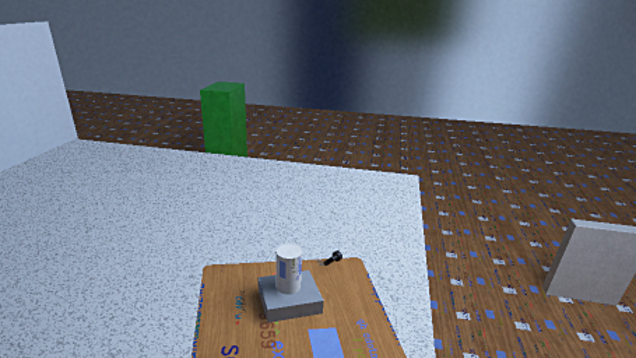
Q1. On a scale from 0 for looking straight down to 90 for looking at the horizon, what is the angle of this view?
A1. Approximately 66 degrees

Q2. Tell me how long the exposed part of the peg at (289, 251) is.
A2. Approximately 6.7 centimetres

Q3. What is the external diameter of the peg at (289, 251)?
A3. Approximately 3.8 centimetres

